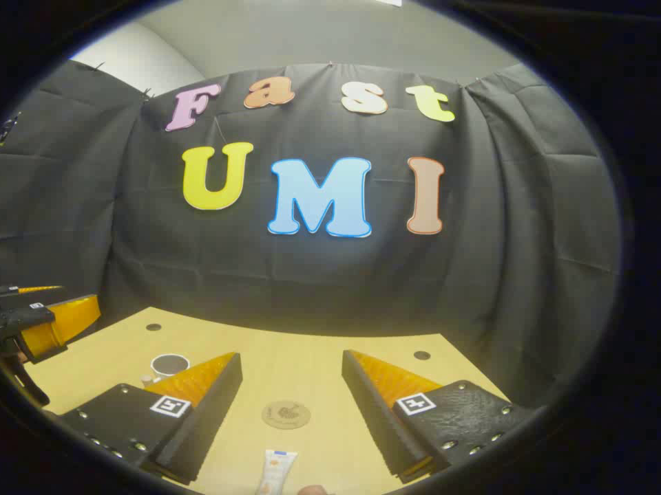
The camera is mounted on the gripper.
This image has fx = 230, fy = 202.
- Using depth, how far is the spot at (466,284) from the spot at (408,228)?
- 35.7 cm
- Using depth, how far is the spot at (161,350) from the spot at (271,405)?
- 33.8 cm
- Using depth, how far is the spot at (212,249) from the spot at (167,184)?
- 40.2 cm
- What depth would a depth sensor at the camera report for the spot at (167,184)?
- 71.8 cm
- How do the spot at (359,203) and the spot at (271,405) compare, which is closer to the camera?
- the spot at (271,405)
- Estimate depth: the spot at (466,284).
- 75.5 cm
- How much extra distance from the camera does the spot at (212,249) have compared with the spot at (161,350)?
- 35.5 cm
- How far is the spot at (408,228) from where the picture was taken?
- 76.2 cm
